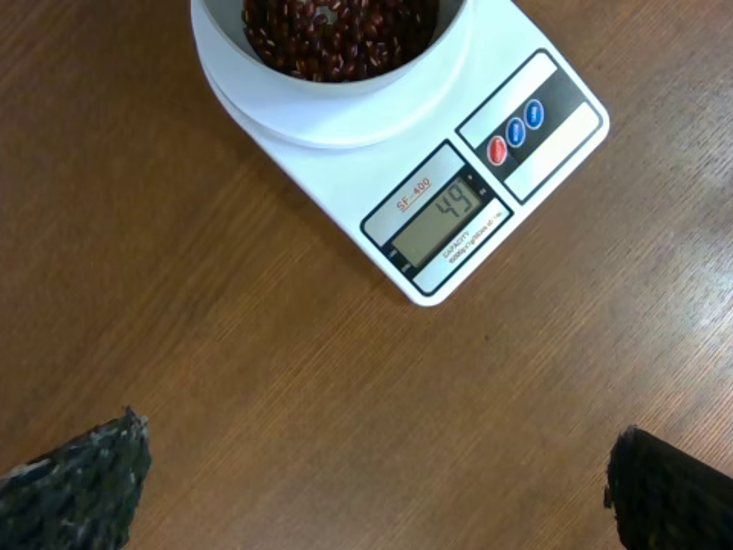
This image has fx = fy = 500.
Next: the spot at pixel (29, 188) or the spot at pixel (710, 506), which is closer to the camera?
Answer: spot at pixel (710, 506)
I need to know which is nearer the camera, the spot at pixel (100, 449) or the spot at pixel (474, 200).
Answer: spot at pixel (100, 449)
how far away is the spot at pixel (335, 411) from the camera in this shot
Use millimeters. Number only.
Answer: 289
